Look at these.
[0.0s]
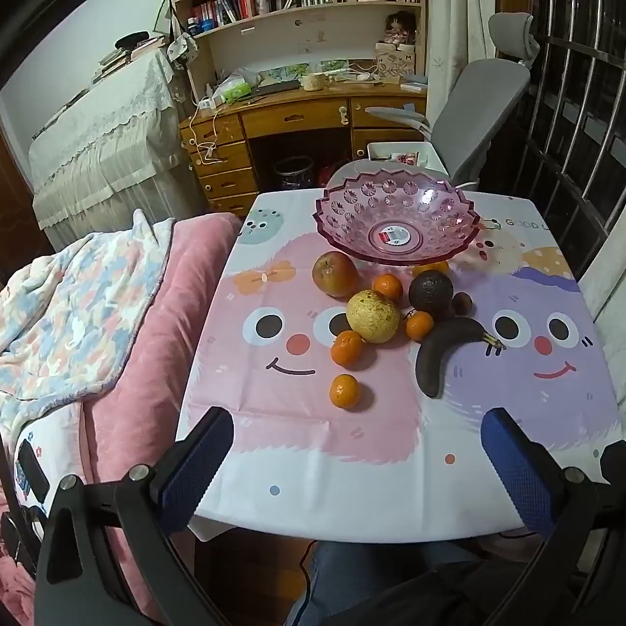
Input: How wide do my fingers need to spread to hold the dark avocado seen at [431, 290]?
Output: 5.8 cm
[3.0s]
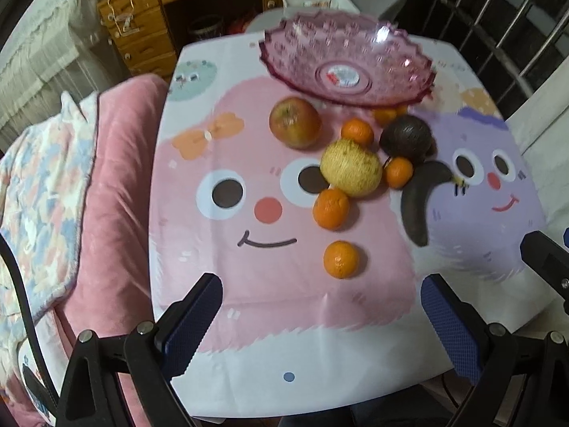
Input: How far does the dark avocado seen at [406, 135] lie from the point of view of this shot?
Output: 26.9 cm
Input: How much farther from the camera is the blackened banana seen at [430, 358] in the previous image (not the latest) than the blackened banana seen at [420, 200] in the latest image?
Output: 7.2 cm
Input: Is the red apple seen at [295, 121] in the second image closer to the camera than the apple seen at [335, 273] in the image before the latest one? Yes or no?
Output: yes
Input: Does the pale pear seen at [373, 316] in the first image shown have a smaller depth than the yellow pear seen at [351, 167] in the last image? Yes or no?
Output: no
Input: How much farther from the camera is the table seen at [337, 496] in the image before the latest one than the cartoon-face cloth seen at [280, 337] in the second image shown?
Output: 5.6 cm
